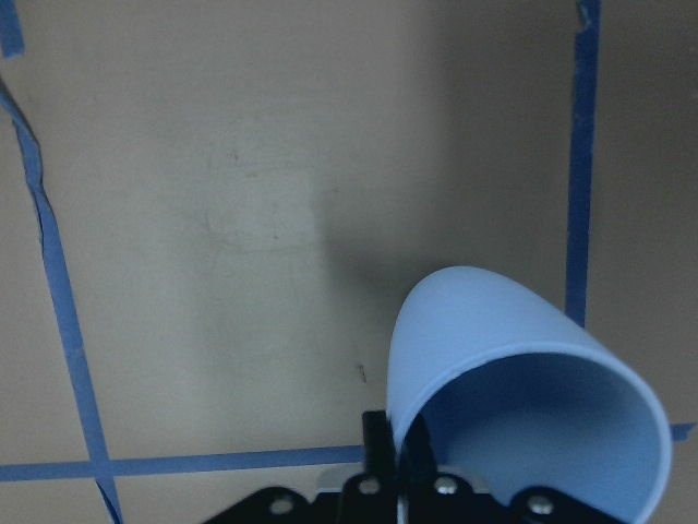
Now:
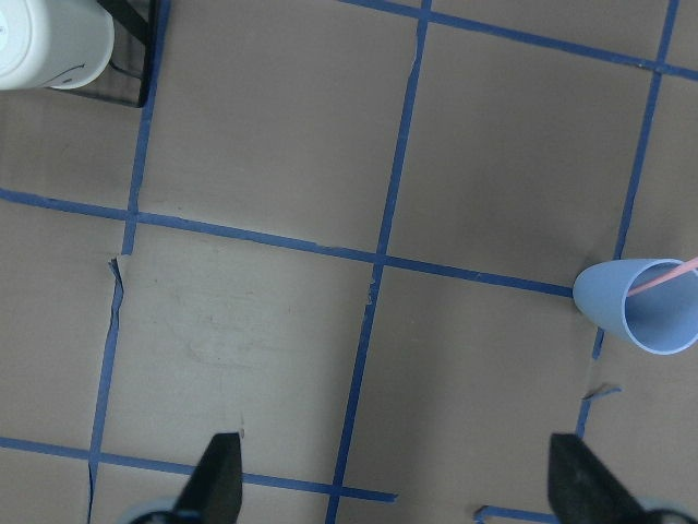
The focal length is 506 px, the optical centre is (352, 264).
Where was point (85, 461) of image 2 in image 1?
[90, 479]
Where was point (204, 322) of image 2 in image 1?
[224, 167]
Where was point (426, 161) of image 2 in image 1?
out of view
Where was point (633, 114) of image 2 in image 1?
out of view
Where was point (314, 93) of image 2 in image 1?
out of view
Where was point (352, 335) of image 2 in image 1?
[554, 118]
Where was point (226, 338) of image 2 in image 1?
[279, 191]
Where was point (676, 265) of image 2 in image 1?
out of view
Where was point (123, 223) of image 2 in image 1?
out of view
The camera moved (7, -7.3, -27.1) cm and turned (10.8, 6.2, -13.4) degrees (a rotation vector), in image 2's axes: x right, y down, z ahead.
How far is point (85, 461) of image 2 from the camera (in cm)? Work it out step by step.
Match in image 1: (90, 479)
Lens distortion: small
Corrected for the turn = (90, 479) rotated by (-10.8, -6.2, 13.4) degrees = (-79, 535)
Shift in x = -79 − 85 = -164 px
Pixels from centre = -79 − 352 = -431 px
Depth = (focal length × move right − pixels from centre × move ahead) / shift = (506 × 7 − (-431) × (-27.1)) / (-164) = (3542 − 11680.1) / (-164) = -8138.1 / (-164) = 49.6 cm
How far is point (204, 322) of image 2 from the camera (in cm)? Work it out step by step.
Match in image 1: (224, 167)
Lens distortion: small
Corrected for the turn = (224, 167) rotated by (-10.8, -6.2, 13.4) degrees = (183, 228)
Shift in y = 228 − 322 = -94 px
Pixels from centre = 228 − 264 = -36 px
Depth = (focal length × move down − pixels from centre × move ahead) / shift = (506 × (-7.3) − (-36) × (-27.1)) / (-94) = (-3693.8 − 975.6) / (-94) = -4669.4 / (-94) = 49.7 cm
